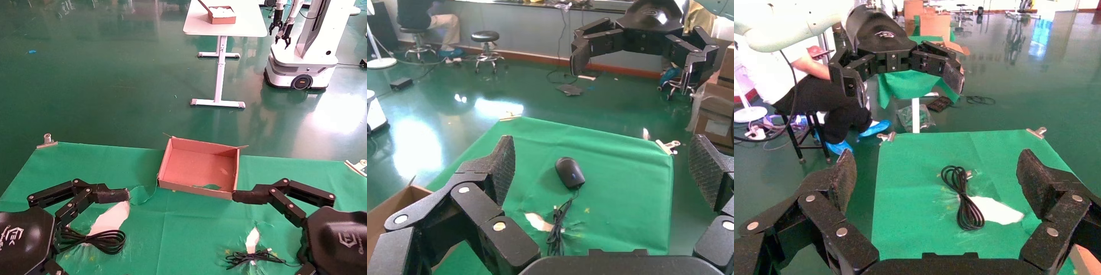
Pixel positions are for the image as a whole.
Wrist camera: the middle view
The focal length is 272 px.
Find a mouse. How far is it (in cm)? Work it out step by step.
Pixel: (570, 171)
Opposite edges: (559, 178), (580, 167)
Apparent size = √((580 − 559)² + (178 − 167)²) = 24 px
Actual size ≈ 5.9 cm
Depth = focal length × actual size / apparent size = 272 × 5.9 / 24 = 66.9 cm
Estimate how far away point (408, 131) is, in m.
2.25
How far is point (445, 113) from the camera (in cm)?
251.1
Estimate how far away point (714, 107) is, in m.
1.94
